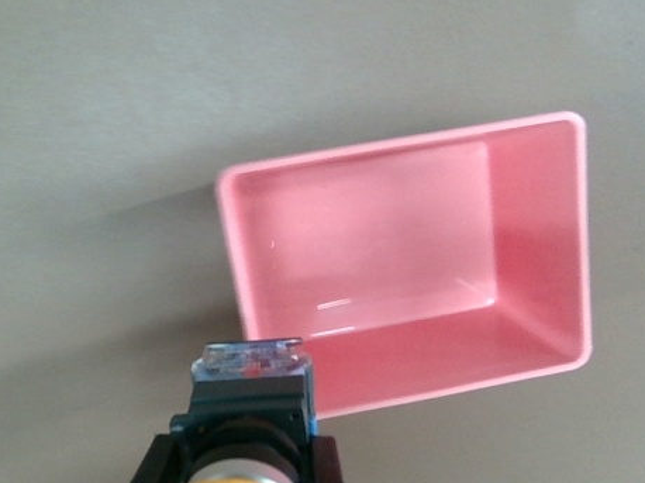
**Question:** How far does the camera sit from the surface at x=513, y=404? (Unit: cm) Answer in a sentence.
**Answer:** The camera sees the surface at x=513, y=404 at a depth of 32.2 cm.

**Question:** how far away is the box @ x=393, y=234 from the camera in this shot
(Unit: cm) Answer in a sentence.
**Answer:** Relative to the camera, the box @ x=393, y=234 sits at a depth of 29.2 cm.

**Question:** Which lies at the greater depth: the surface at x=157, y=96 or the surface at x=271, y=427? Answer in a sentence.
**Answer:** Between the surface at x=157, y=96 and the surface at x=271, y=427, the greater distance from the camera belongs to the surface at x=157, y=96.

